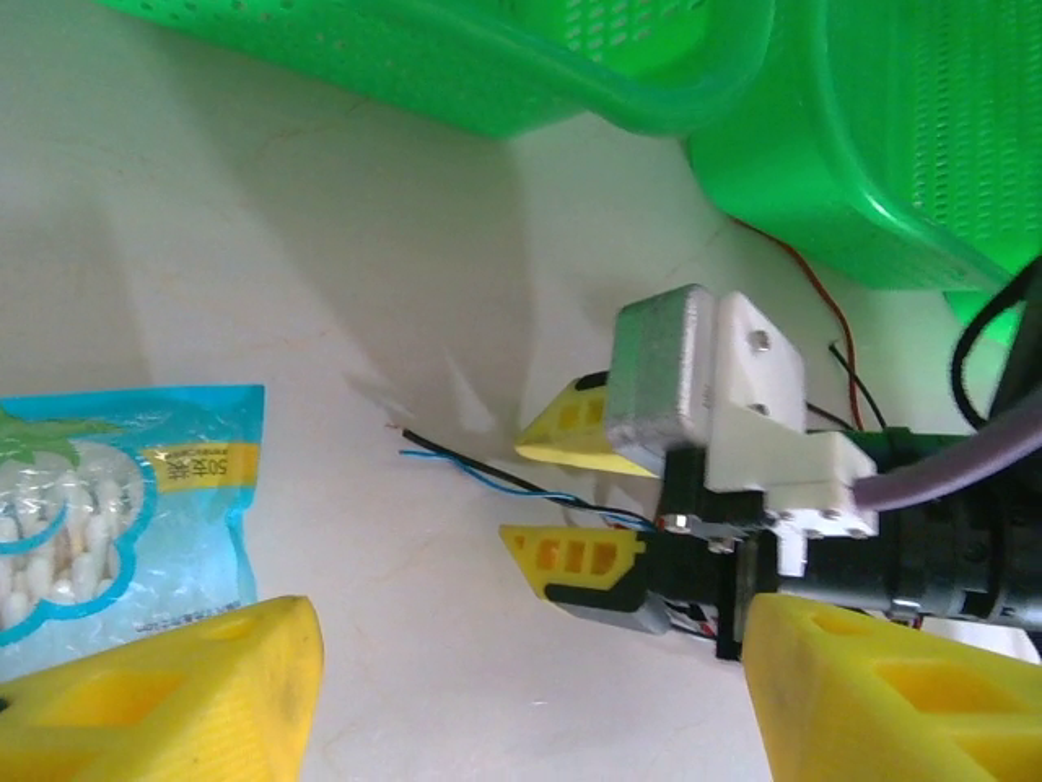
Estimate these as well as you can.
From the camera's view, to reach the small label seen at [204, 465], which way must the green basket seen at [508, 44] travel horizontally?
left
left or right: which way should the blue packet move to be centred horizontally in the shot?
right
For reaching the green basket seen at [508, 44], does the small label go up or down in the picture?
up
To land on the green basket seen at [508, 44], should the blue packet move up or down on screen?
up
